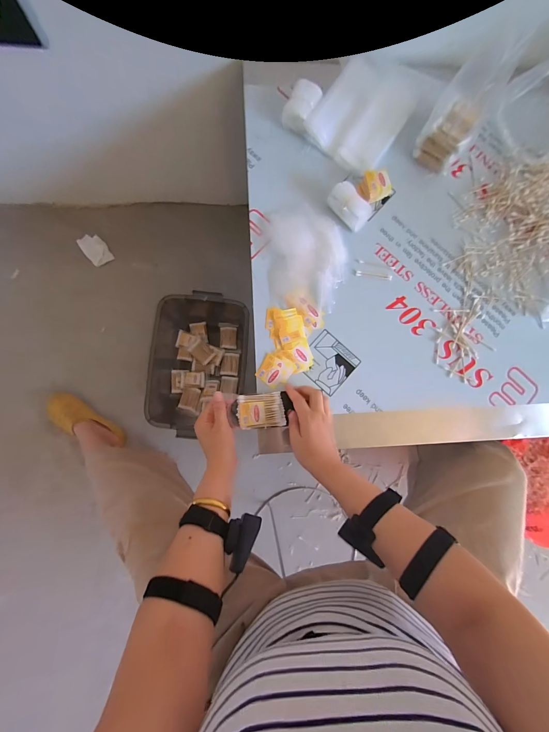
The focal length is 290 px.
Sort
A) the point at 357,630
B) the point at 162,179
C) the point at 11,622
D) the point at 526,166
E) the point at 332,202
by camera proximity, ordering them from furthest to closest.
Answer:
the point at 11,622 > the point at 162,179 > the point at 526,166 > the point at 332,202 > the point at 357,630

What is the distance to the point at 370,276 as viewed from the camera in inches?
22.58

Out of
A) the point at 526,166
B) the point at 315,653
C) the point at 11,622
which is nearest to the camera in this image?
the point at 315,653

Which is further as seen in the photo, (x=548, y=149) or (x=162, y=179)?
(x=162, y=179)

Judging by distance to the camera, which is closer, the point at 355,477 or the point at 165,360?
the point at 355,477

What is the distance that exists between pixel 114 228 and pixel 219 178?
40.0 cm

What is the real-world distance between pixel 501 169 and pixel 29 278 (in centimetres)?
152.2

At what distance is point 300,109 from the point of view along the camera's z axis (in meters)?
0.574

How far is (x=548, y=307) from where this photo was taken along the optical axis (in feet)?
1.822

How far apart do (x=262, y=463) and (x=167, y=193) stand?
1022 mm

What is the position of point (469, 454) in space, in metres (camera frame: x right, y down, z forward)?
(0.398, 0.180, 0.602)

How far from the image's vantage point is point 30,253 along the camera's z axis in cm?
111.9

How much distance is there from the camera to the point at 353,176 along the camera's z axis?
600 mm

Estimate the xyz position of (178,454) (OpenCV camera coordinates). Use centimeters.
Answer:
(-30.4, 28.1, 93.5)

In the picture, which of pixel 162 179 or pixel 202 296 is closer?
pixel 202 296

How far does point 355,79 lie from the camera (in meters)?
0.604

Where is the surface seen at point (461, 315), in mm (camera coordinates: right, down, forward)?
(365, -99, 576)

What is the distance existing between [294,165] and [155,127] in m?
0.605

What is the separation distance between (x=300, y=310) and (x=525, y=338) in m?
0.472

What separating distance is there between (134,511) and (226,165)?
102.8cm

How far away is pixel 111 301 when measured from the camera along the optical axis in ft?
3.181

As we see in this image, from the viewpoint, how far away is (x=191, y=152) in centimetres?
96.0

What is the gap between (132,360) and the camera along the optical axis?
0.962m
